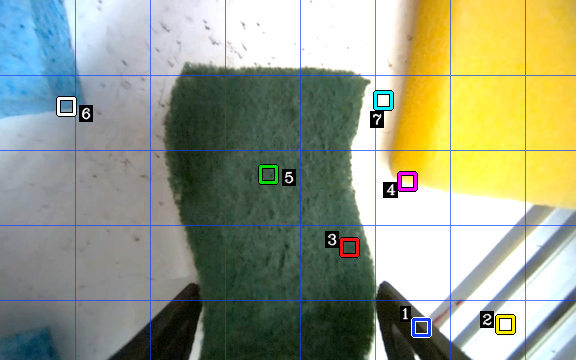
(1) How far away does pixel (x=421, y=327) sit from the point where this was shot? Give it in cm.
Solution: Depth: 6.7 centimeters.
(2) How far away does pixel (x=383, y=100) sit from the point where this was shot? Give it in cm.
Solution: Close to 9.3 centimeters.
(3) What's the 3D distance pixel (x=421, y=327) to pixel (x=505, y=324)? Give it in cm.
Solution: About 8.4 centimeters.
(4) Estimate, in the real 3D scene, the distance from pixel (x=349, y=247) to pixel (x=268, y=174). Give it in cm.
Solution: I'd say 3.8 centimeters.
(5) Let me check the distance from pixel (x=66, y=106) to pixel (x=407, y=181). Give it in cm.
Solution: The distance is about 14.8 centimeters.
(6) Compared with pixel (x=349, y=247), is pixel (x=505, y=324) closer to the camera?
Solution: nope
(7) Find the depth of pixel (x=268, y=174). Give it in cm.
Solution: The depth is 7.1 centimeters.
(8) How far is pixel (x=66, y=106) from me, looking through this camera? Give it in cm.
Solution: That's 8.6 centimeters.
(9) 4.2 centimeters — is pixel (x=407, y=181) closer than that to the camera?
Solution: nope
